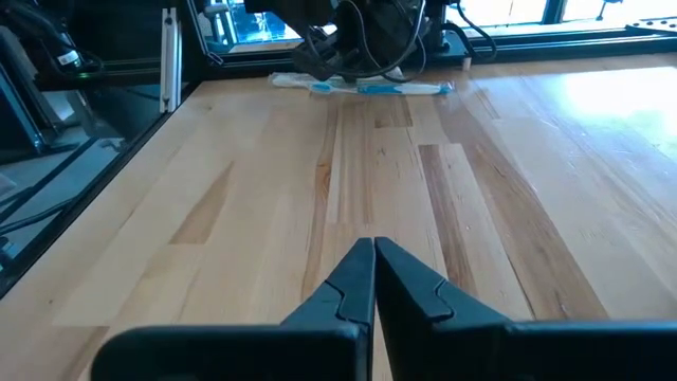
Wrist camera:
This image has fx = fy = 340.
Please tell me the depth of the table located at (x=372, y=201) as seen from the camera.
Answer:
The table located at (x=372, y=201) sits about 29.3 centimetres away.
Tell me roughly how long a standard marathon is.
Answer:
A standard marathon is about 42.2 kilometres, or 26.2 miles, long.
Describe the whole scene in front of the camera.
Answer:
A mostly bare wooden surface made of light and darker strips stretches away from a black gripper at the bottom. A blue and white item lies near the far edge, with black equipment and cables behind it. Dark framing runs along the left and back, and bright light reflects off the wood on the right.
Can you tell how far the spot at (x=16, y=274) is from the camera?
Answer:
It's roughly 25.3 centimetres from the lens.
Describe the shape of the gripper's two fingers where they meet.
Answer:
They taper together to form a pointed, wedge-like tip.
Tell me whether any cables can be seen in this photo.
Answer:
Yes, black cables are visible near the top of the photo.
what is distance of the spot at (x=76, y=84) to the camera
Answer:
Maybe 55.3 centimetres.
